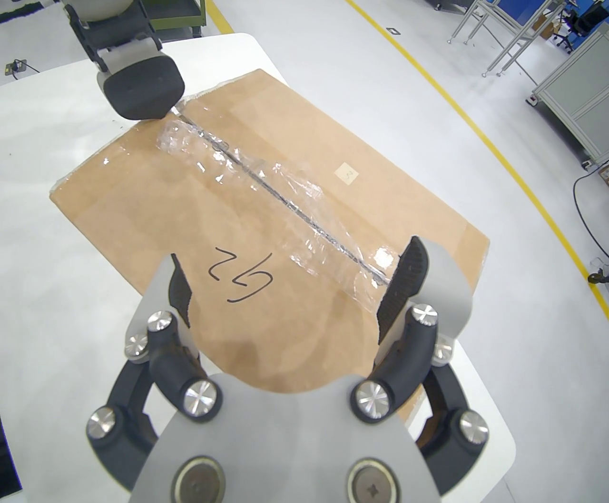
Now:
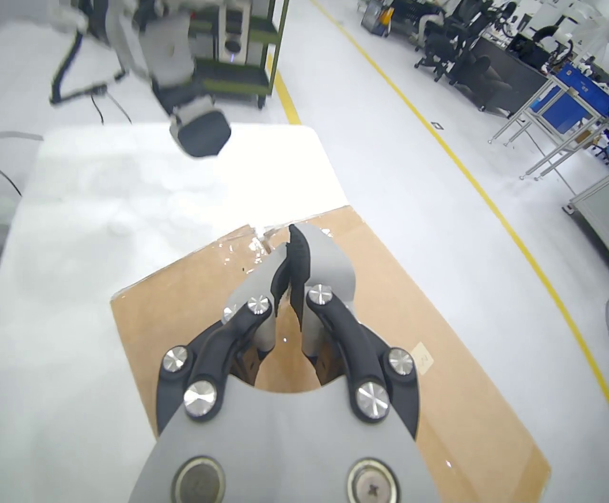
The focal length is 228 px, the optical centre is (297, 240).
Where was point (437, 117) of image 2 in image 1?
[392, 23]
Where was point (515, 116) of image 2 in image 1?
[471, 10]
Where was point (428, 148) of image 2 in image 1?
[386, 57]
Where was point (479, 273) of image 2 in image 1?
[448, 175]
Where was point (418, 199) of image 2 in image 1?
[382, 113]
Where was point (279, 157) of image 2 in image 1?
[215, 70]
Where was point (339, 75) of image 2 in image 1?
out of view
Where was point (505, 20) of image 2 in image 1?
out of view
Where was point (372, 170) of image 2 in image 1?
[331, 89]
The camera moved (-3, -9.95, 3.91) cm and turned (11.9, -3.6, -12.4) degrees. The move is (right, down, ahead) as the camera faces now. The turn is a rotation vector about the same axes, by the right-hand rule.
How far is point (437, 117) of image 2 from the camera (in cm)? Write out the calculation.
Match in image 1: (392, 23)
Lens distortion: too large to triangulate
Depth ≈ 211.2 cm
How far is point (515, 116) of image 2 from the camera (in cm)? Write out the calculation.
Match in image 1: (471, 10)
Lens distortion: too large to triangulate
Depth ≈ 195.7 cm
